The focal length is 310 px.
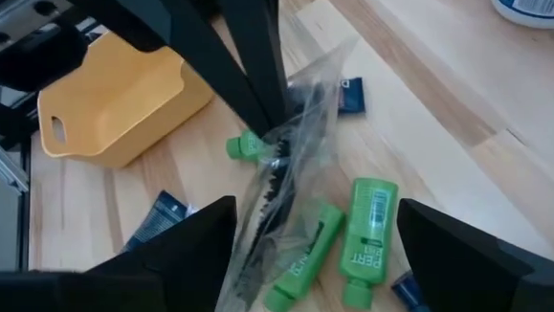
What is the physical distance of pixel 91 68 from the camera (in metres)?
0.415

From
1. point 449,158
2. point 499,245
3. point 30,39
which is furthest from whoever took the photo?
point 449,158

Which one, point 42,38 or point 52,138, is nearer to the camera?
point 42,38

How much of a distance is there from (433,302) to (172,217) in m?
0.296

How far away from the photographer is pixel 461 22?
0.316 m

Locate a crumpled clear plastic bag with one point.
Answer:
[287,179]

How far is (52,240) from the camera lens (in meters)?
0.407

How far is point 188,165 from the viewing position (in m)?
0.374

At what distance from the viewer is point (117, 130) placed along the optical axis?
1.447 feet

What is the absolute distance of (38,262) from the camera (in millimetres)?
400

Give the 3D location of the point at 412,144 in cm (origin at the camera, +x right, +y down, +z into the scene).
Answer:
(12.6, -1.1, 28.4)

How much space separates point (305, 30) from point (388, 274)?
0.979ft

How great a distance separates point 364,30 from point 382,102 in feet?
0.341

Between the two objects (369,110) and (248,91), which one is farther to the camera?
(369,110)

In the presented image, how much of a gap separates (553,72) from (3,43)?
14.62 inches

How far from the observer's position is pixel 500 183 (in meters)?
0.243

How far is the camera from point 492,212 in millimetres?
237

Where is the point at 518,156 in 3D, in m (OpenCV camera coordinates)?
(0.198, 0.000, 0.246)
